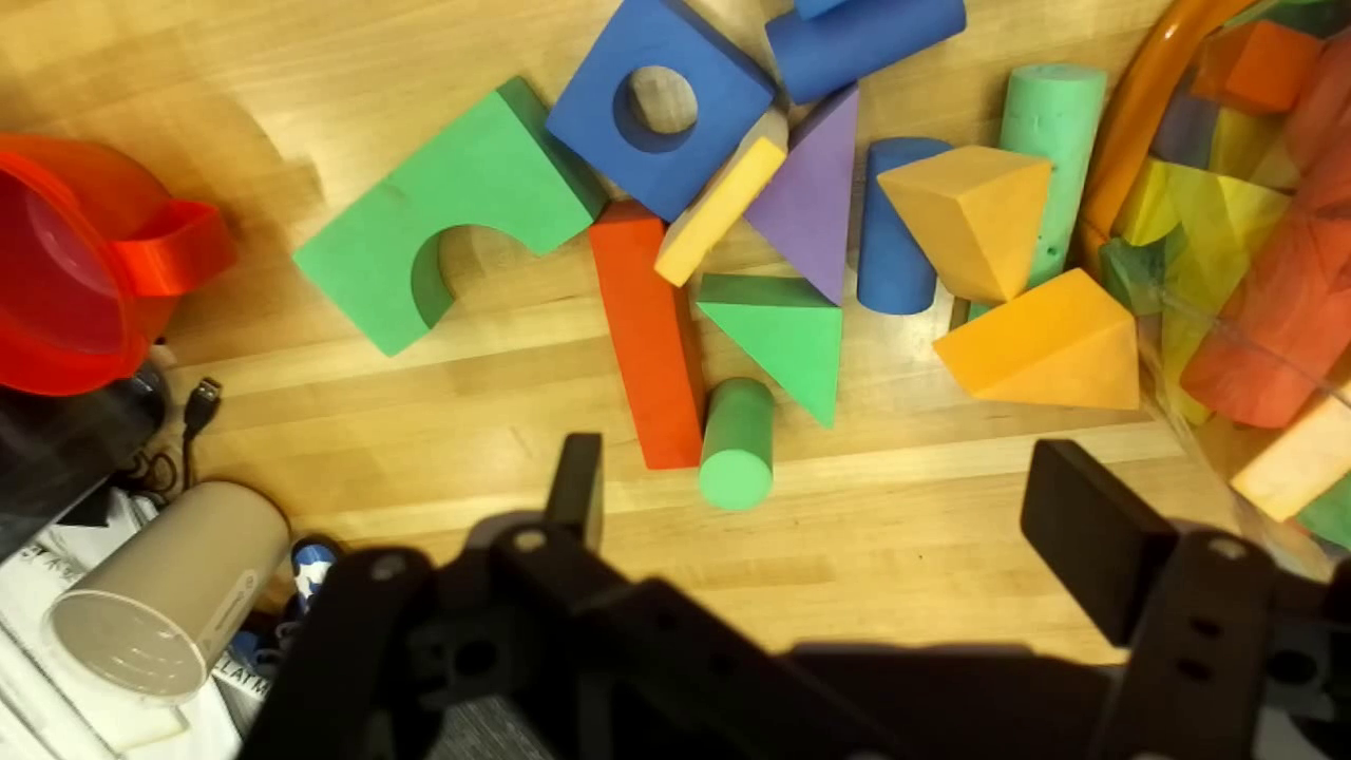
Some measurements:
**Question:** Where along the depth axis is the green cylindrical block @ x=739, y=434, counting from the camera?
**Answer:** Approx. 40.8 centimeters.

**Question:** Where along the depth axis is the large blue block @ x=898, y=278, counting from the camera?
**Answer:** Approx. 35.4 centimeters.

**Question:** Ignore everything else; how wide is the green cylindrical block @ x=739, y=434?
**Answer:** Approx. 3.5 centimeters.

